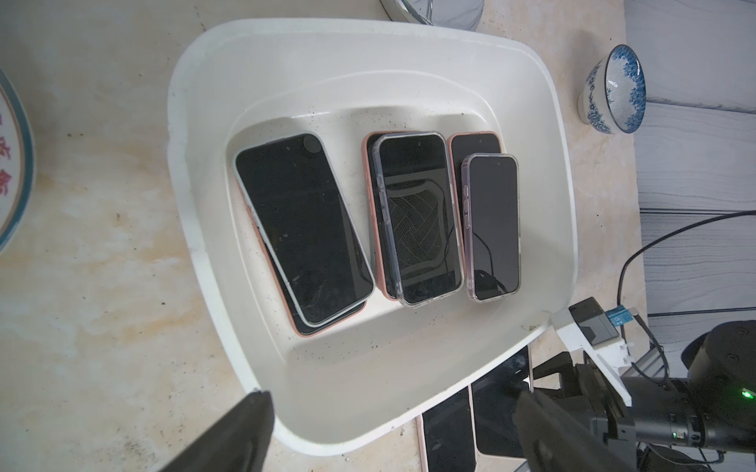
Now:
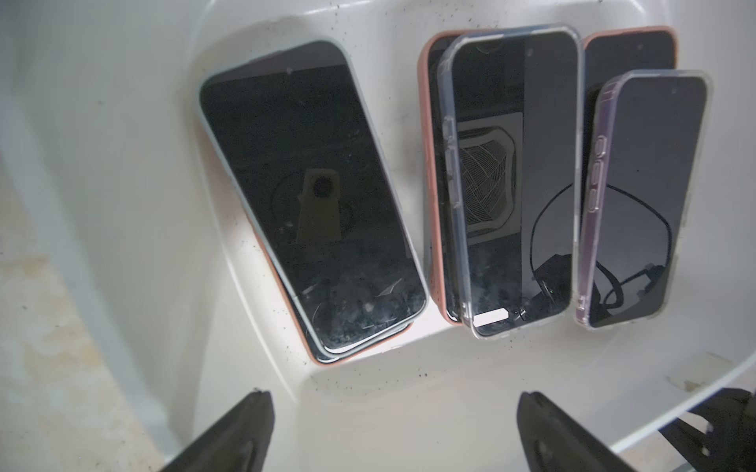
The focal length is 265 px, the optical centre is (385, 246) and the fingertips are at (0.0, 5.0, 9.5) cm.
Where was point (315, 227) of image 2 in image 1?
[302, 237]
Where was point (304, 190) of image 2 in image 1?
[295, 214]
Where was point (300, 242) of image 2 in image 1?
[291, 246]
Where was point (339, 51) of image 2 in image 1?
[316, 138]
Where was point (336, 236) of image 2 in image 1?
[314, 244]
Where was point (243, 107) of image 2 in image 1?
[260, 166]
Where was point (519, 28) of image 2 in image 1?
[413, 132]
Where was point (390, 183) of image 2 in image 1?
[347, 211]
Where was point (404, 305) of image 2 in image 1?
[359, 289]
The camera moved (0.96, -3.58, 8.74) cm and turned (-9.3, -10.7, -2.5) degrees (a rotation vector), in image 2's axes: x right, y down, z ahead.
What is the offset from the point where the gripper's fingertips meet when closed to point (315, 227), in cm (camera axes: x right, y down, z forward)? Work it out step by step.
Match in image 1: (302, 237)
Lens distortion: small
Corrected for the turn = (302, 237) rotated by (9.3, 10.7, 2.5) degrees = (354, 192)
Shift in x = 354 - 315 = 39 px
Pixels from centre = 354 - 385 = -31 px
Depth = (focal length * move right - pixels from centre * move ahead) / shift = (265 * 0.96 - (-31) * 8.74) / 39 = (254.4 - (-270.94)) / 39 = 525.34 / 39 = 13.5 cm
Right of the camera = (x - centre x) * depth / focal length = (315 - 385) * 13.5 / 265 = -3.6 cm
Down from the camera = (y - centre y) * depth / focal length = (227 - 246) * 13.5 / 265 = -1.0 cm
Offset = (right, down, depth) - fingertips = (-3.6, -1.0, 13.5) - (0.0, 5.0, 9.5) = (-3.6, -6.0, 4.0) cm
Between the fingers? no
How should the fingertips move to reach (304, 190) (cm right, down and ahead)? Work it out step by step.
Match in image 1: (295, 214)
Lens distortion: small
Corrected for the turn = (295, 214) rotated by (9.3, 10.7, 2.5) degrees = (348, 169)
Shift in x = 348 - 304 = 44 px
Pixels from centre = 348 - 385 = -37 px
Depth = (focal length * move right - pixels from centre * move ahead) / shift = (265 * 0.96 - (-37) * 8.74) / 44 = (254.4 - (-323.38)) / 44 = 577.78 / 44 = 13.1 cm
Right of the camera: about -4.0 cm
Down from the camera: about -2.6 cm
Offset = (right, down, depth) - fingertips = (-4.0, -2.6, 13.1) - (0.0, 5.0, 9.5) = (-4.0, -7.6, 3.6) cm
Between the fingers? no
